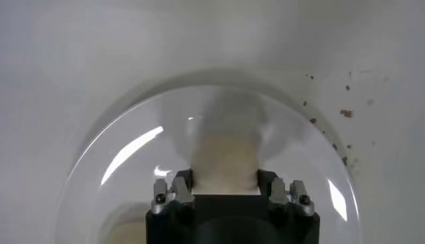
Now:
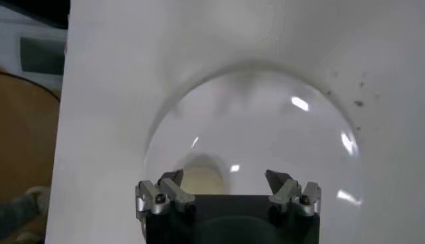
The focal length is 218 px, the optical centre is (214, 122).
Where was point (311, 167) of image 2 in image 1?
hidden
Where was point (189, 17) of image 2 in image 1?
[104, 35]
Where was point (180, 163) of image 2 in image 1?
[108, 222]
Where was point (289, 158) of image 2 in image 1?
hidden
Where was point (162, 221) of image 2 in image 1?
on the gripper
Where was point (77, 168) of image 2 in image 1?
out of view
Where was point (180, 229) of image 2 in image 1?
on the gripper
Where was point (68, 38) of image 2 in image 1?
out of view
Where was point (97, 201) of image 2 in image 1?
out of view
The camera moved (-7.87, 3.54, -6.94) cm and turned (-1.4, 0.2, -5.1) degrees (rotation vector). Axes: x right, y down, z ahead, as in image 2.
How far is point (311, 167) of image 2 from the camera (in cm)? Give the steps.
In image 1: hidden, so can't triangulate
Depth ≈ 32.0 cm
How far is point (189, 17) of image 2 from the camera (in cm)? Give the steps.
In image 1: (104, 35)
Lens distortion: small
Corrected for the turn = (104, 35) rotated by (1.4, -0.2, 5.1) degrees = (110, 19)
Parallax in x = 110 − 189 = -79 px
Pixels from centre = 110 − 214 = -104 px
Depth = (focal length × move right − pixels from centre × move ahead) / parallax = (218 × (-7.87) − (-104) × (-6.94)) / (-79) = (-1715.66 − 721.76) / (-79) = -2437.42 / (-79) = 30.9 cm
